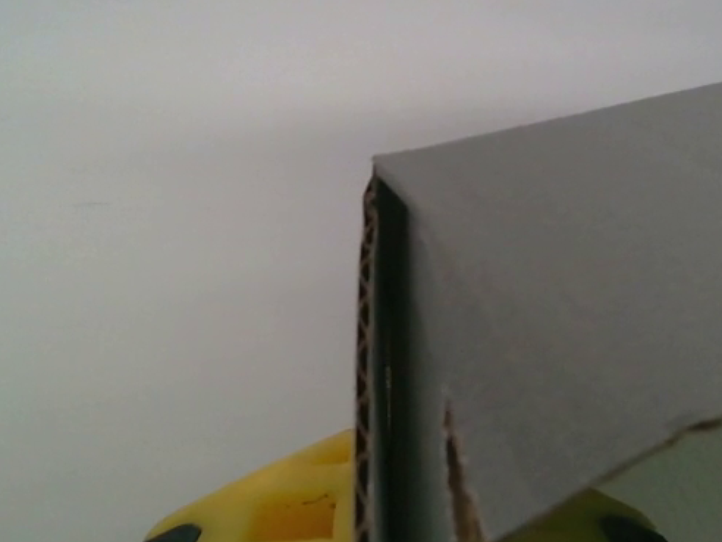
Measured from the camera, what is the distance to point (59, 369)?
0.833ft

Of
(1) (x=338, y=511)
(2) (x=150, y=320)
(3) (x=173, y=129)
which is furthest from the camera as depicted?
(3) (x=173, y=129)

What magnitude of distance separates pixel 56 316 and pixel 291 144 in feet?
0.49

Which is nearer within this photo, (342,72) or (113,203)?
(113,203)

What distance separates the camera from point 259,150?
0.33 metres

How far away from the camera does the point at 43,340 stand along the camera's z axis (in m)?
0.26

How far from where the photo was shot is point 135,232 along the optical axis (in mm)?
291

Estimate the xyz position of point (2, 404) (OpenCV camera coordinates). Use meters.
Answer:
(-0.149, 0.055, 0.245)

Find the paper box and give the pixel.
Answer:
(621, 304)

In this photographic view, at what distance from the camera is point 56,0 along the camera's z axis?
371mm

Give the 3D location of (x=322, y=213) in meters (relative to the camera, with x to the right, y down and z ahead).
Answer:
(-0.021, -0.031, 0.307)

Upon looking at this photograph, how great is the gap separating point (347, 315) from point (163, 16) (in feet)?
0.80

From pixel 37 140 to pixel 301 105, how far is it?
5.76 inches

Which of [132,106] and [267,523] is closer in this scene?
[267,523]

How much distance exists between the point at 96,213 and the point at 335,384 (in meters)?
0.15

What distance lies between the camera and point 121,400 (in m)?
0.25

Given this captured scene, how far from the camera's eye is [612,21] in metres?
0.42

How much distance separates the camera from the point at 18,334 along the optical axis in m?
0.26
